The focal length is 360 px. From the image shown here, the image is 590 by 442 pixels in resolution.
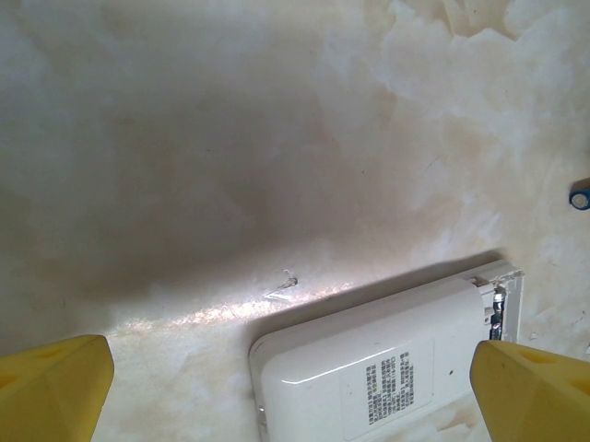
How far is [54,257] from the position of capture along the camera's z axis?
97mm

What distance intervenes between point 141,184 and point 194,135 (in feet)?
0.068

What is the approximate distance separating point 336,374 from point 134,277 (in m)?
0.072

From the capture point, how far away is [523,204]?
169mm

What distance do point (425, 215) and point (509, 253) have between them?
0.196 ft

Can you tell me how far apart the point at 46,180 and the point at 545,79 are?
0.195m

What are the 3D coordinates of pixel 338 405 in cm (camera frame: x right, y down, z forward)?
(1.7, 6.3, 12.5)

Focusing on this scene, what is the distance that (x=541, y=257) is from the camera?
0.183 metres

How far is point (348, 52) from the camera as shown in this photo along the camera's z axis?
119mm

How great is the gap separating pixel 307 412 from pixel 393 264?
0.209ft

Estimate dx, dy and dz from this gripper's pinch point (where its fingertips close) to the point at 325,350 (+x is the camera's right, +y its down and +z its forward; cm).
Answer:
(1.2, 0.8, 2.7)

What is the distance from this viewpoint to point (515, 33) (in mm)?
146

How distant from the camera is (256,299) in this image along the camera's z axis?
0.124 meters

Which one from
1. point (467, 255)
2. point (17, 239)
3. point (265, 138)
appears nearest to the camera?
point (17, 239)

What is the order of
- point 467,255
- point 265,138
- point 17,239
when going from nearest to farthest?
point 17,239 → point 265,138 → point 467,255

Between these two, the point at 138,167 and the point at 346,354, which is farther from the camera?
the point at 346,354

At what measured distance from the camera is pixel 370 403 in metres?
0.131

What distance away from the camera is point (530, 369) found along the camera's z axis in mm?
73

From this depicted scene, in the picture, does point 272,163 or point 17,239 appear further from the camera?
point 272,163

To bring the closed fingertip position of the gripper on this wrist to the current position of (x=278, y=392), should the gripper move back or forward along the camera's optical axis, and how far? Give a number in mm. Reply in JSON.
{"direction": "forward", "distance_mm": 23}

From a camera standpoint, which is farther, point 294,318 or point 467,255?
point 467,255

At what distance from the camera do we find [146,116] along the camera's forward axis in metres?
0.099

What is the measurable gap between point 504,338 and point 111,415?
0.559ft

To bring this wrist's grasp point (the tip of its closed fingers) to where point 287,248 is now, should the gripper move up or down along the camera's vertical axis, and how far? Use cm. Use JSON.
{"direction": "up", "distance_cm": 2.6}

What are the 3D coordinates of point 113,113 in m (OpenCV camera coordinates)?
(-0.047, -0.030, 0.096)

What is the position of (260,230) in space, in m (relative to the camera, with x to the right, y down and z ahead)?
(-0.009, 0.002, 0.120)

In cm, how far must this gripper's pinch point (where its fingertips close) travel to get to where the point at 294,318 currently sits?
3.8
